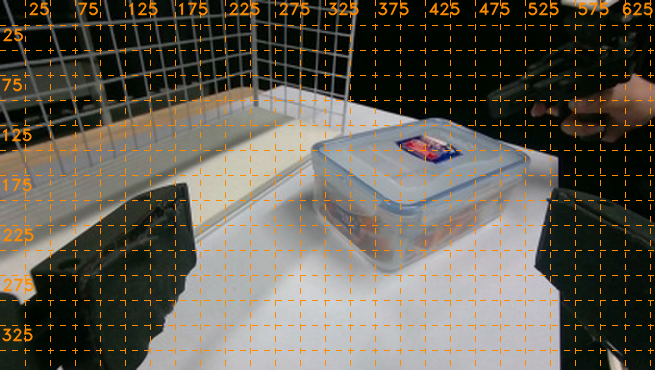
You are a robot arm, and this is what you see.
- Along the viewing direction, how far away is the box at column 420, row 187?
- 27.5cm
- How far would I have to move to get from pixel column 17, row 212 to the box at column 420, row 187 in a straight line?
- 32.7cm
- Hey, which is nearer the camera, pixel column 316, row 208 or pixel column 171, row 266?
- pixel column 171, row 266
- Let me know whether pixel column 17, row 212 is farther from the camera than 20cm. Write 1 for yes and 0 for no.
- 1
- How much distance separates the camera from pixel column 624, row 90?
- 35.6cm
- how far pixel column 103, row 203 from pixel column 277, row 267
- 16.6cm
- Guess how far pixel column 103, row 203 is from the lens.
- 31.1cm
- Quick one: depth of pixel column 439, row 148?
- 33.6cm
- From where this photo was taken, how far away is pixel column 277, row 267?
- 28.1cm
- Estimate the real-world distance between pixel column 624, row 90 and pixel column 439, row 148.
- 20.7cm
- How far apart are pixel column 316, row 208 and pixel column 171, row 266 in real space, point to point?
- 26.9cm
